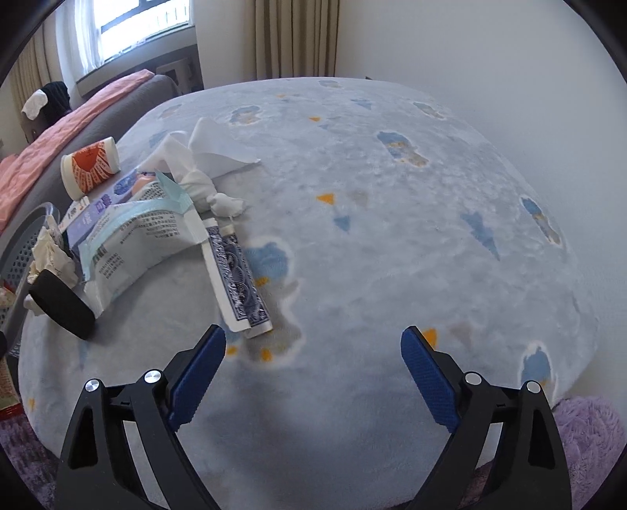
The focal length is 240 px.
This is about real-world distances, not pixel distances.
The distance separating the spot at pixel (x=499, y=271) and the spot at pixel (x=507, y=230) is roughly 66 mm.
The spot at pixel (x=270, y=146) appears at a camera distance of 245 mm.
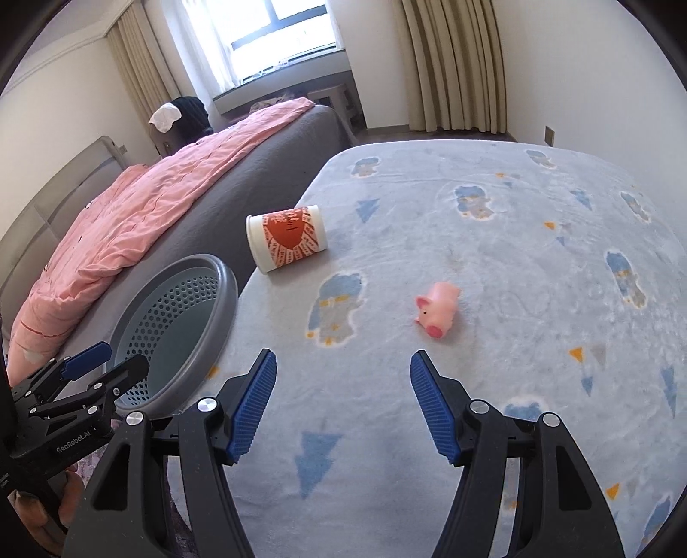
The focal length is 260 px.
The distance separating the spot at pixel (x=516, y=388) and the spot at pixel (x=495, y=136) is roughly 1898 mm.
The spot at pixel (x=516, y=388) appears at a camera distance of 158 mm.
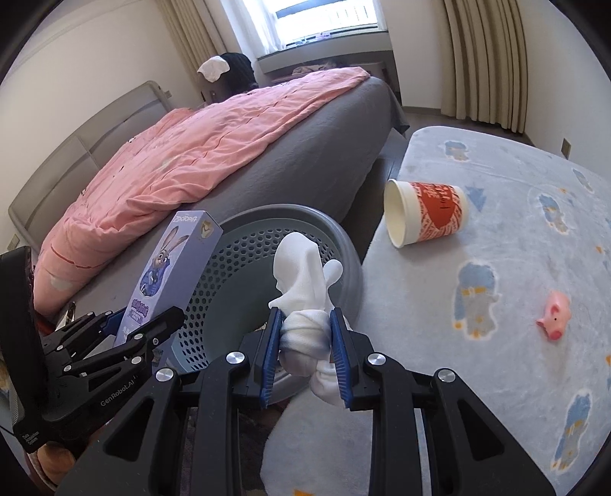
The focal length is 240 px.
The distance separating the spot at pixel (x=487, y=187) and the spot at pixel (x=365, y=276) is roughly 244 mm.
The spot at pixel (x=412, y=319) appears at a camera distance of 191 mm.
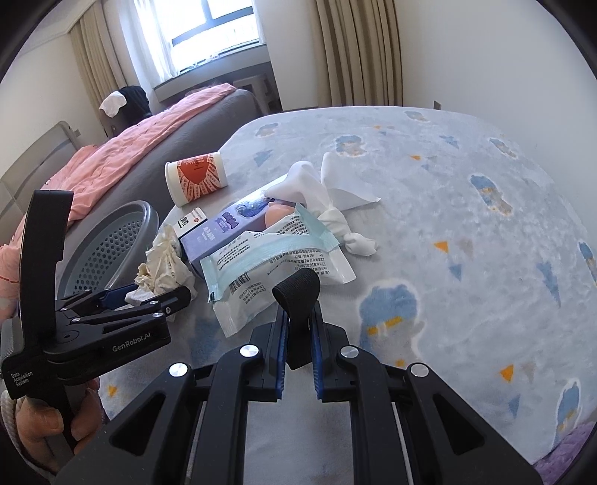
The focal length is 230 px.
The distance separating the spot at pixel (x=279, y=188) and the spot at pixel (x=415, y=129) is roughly 339 mm.
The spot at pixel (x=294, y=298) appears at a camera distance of 102 mm.
